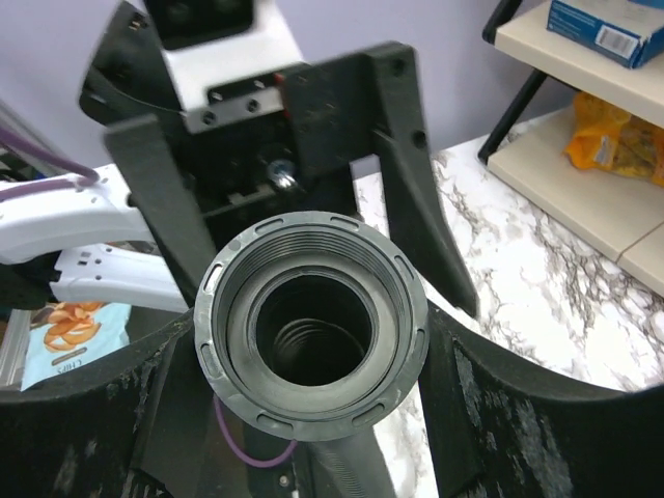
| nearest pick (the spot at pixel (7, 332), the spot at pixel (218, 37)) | the spot at pixel (218, 37) |
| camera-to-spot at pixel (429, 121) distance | 27 inches |
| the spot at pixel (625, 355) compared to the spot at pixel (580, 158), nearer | the spot at pixel (625, 355) |
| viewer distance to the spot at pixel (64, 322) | 26 inches |
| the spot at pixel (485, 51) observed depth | 24 inches |
